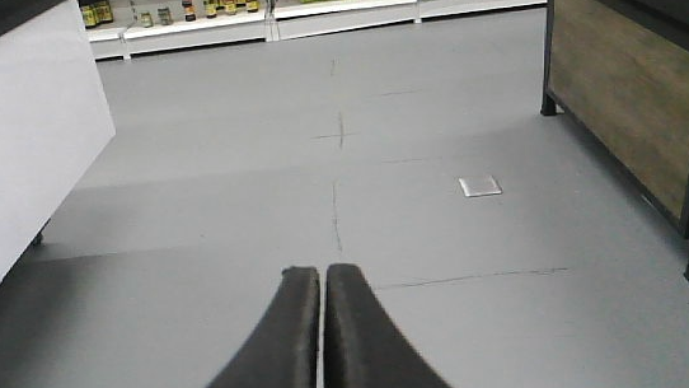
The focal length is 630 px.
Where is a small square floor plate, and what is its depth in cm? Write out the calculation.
Pixel: (482, 185)
Edge pixels: (462, 187), (499, 184)
Size in the image = √((499 - 462)² + (187 - 184)²) = 37 px
True size ≈ 11.5 cm
Depth = focal length × true size / size in the image = 630 × 11.5 / 37 = 195.8 cm
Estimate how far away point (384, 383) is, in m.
0.077
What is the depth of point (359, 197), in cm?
205.2
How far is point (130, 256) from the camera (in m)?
1.906
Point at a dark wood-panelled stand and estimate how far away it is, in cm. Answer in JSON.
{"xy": [634, 70], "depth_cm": 165.1}
